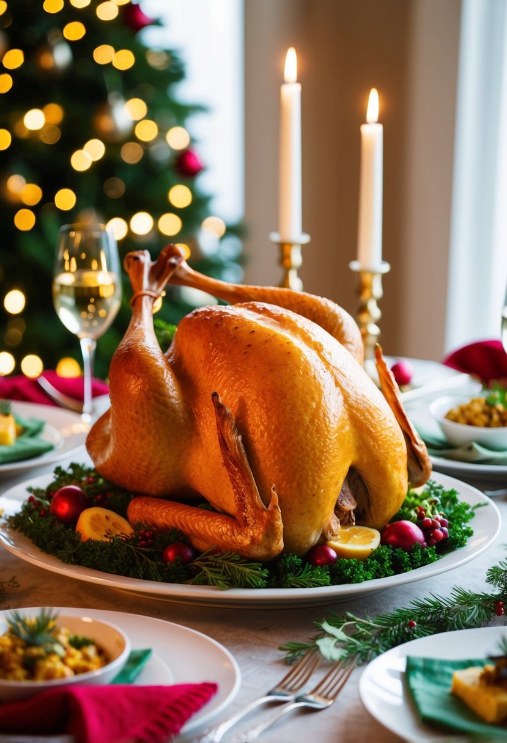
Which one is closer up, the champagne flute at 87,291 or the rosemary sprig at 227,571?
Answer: Of the champagne flute at 87,291 and the rosemary sprig at 227,571, the camera is closer to the rosemary sprig.
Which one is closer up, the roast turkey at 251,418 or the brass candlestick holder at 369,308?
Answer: Of the roast turkey at 251,418 and the brass candlestick holder at 369,308, the camera is closer to the roast turkey.
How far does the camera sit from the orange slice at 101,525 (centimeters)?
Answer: Seen from the camera, the orange slice at 101,525 lies at a depth of 120.2 centimeters.
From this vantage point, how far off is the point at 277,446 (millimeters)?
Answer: Relative to the camera, the point at 277,446 sits at a depth of 1128 millimeters.
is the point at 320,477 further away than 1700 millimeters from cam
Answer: Nope.
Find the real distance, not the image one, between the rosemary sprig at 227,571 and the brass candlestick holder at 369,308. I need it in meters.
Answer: The straight-line distance between the rosemary sprig at 227,571 and the brass candlestick holder at 369,308 is 0.715 meters.
